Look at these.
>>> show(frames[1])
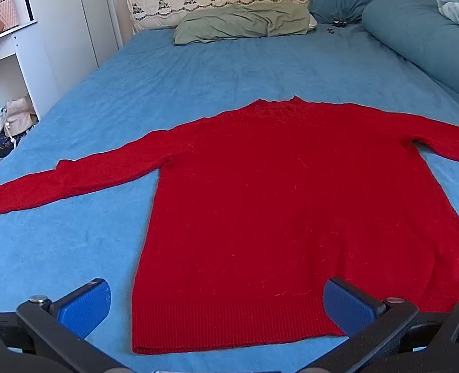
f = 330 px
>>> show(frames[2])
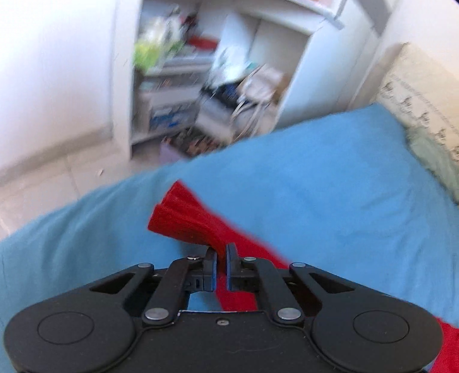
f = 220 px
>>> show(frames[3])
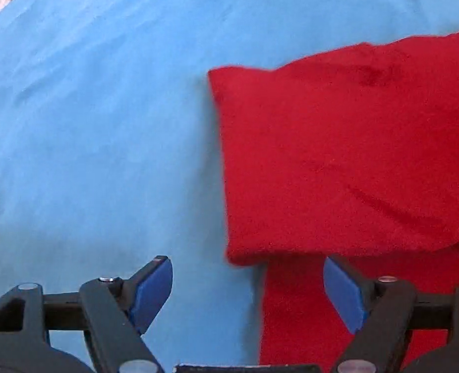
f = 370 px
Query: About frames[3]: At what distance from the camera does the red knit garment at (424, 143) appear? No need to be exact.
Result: 195 millimeters
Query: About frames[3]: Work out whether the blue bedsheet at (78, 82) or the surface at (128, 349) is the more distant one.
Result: The blue bedsheet at (78, 82)
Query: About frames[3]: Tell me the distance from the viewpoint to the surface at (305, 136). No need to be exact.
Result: 205 millimeters
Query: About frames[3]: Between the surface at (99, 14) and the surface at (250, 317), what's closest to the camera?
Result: The surface at (250, 317)
